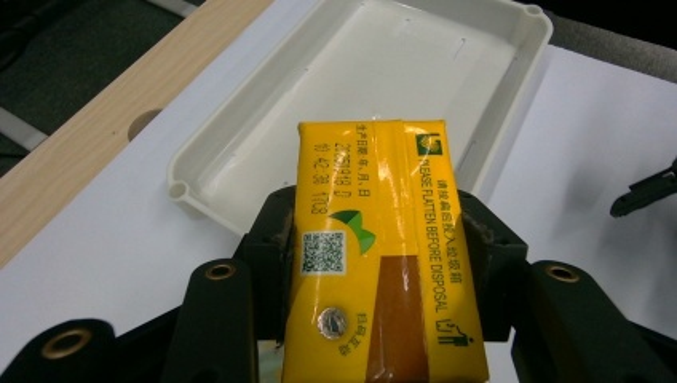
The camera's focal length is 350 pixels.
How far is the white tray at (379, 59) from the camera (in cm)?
31.7
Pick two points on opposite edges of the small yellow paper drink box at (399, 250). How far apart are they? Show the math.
Real span ≈ 4.1 cm
Opposite edges: (294, 251), (465, 250)
Span in the image = √((465 - 294)² + (251 - 250)²) = 171 px
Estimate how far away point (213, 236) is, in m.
0.27
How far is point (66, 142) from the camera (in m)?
0.34
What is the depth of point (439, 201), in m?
0.09
